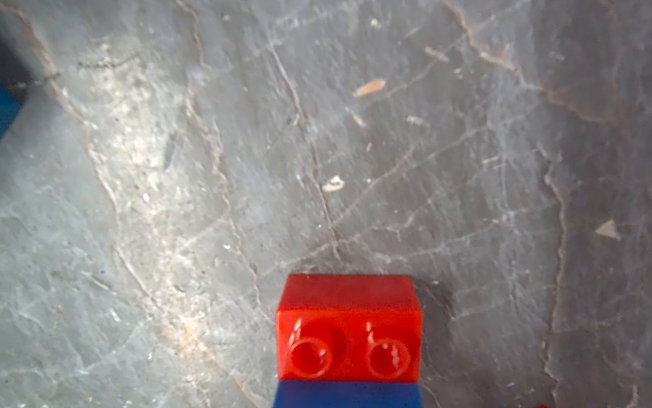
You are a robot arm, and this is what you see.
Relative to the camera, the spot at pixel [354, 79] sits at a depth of 9.4 centimetres.
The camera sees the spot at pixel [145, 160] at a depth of 10.0 centimetres.
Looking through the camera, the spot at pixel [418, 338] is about 8.6 centimetres away.
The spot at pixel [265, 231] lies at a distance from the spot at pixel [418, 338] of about 4.4 centimetres.
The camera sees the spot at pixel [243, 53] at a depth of 9.4 centimetres.
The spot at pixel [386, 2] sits 9.1 centimetres from the camera.
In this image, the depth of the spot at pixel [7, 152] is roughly 10.1 centimetres.
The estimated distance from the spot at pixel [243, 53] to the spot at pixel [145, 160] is 3.2 centimetres.
